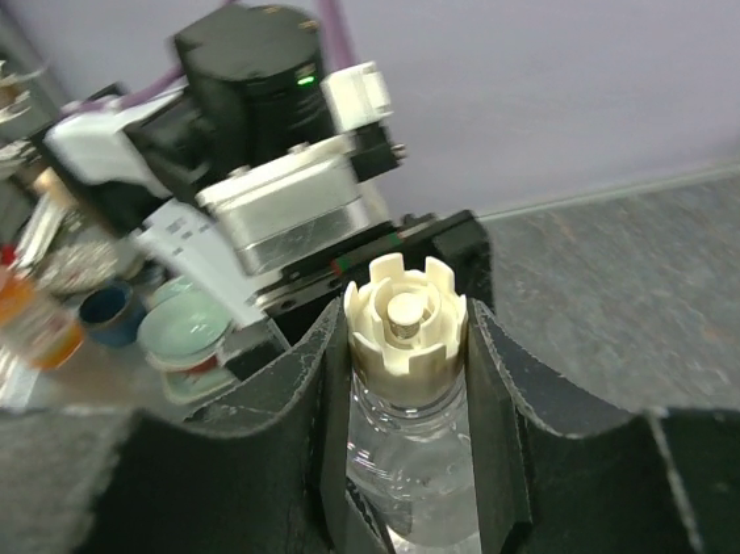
A point one quarter of the way from the cream notched cap seen at (408,317) toward the blue cup lies on which side of the cream notched cap seen at (408,317), left or right?
Left.

If the camera were focused on the blue cup, would switching to the cream notched cap seen at (408,317) mean focusing nearer?
Yes.

For a time-of-flight sensor at the lens, would the blue cup or the cream notched cap seen at (408,317) return its echo earlier? Answer the cream notched cap seen at (408,317) or the blue cup.
The cream notched cap.

Is there more horizontal room between the blue cup and the left edge of the photo than between it and the right edge?
No.

To slide the cream notched cap seen at (408,317) away from the orange bottle seen at (40,330), which way do I push it, left or right, from the camera's view?
Right.

